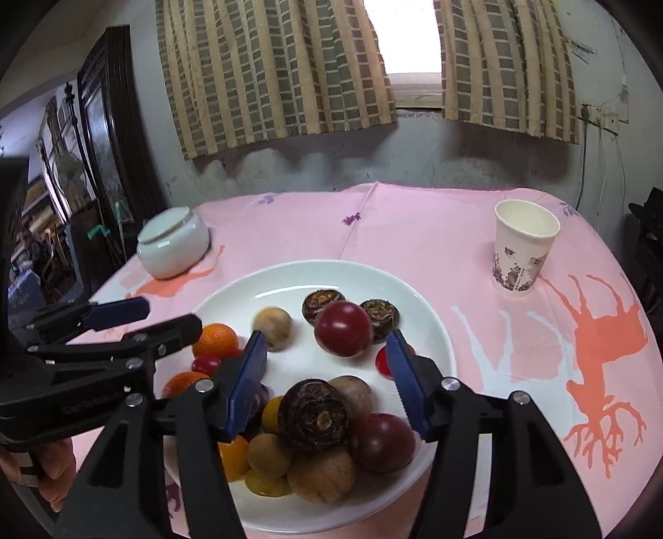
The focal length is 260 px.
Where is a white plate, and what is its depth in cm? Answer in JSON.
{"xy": [430, 327], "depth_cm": 18.7}
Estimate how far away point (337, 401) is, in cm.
12.8
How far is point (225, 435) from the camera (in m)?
0.06
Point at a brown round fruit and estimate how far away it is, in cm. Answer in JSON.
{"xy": [273, 328], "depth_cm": 21.4}
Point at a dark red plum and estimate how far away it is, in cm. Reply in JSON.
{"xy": [342, 328], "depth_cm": 16.7}
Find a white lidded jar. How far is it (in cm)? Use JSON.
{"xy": [173, 242], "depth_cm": 34.3}
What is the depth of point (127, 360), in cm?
7.2
